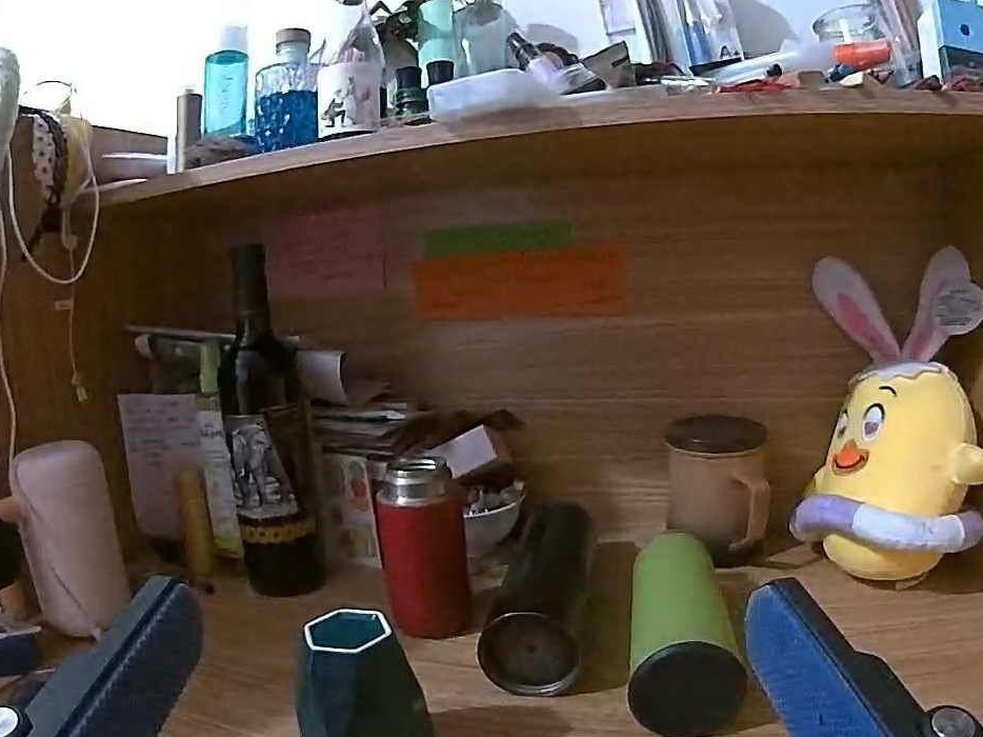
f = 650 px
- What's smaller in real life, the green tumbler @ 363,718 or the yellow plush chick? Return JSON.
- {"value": "green tumbler"}
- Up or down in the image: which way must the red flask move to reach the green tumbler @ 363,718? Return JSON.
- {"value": "down"}
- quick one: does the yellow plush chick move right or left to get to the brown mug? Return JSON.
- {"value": "left"}
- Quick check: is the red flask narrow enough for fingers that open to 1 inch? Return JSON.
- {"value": false}
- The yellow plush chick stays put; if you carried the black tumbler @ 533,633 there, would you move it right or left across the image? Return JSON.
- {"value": "right"}
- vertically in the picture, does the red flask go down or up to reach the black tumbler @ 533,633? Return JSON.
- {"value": "down"}
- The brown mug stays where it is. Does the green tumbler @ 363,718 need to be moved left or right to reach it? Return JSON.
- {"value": "right"}
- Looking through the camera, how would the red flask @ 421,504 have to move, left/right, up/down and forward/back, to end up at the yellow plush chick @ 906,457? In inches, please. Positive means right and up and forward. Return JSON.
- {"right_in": 14.0, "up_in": 1.1, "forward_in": -1.4}
